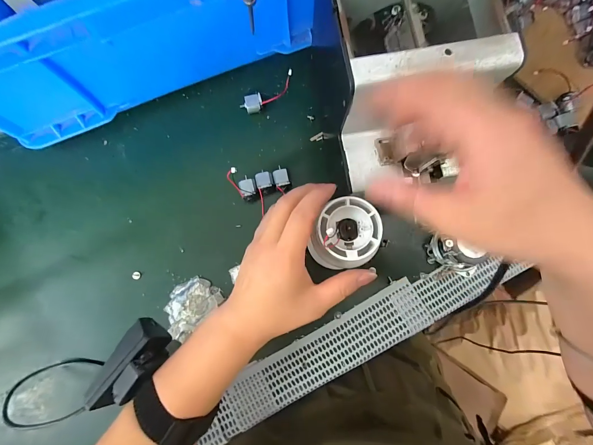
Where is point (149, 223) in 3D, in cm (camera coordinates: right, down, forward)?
(-16.6, 0.1, 32.3)

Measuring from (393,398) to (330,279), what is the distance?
186mm

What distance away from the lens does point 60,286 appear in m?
0.320

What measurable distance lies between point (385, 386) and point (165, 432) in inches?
9.01

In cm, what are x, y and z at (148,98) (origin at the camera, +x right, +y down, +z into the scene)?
(-16.9, -14.1, 32.4)

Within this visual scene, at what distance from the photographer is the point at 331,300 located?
21.9cm

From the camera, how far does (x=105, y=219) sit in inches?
12.61

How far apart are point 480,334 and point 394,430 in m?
0.694

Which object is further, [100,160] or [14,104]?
[100,160]

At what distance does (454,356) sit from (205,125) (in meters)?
0.935

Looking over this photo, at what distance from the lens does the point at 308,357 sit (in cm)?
29.9

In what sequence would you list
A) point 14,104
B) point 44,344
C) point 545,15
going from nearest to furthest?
point 14,104
point 44,344
point 545,15

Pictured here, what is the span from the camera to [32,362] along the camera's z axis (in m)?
0.306

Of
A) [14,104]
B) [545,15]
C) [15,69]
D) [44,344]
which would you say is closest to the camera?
[15,69]

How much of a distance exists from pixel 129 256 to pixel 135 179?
0.291 feet

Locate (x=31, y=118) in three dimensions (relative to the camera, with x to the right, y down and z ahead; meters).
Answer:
(-0.274, -0.107, 0.294)

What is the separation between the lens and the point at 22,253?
315mm

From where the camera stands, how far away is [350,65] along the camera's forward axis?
194mm

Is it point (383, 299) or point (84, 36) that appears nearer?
point (84, 36)

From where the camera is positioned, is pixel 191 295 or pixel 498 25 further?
pixel 191 295

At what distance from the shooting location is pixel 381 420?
0.290 metres

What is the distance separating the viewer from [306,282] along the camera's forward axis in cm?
21.6

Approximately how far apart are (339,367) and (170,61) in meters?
0.363
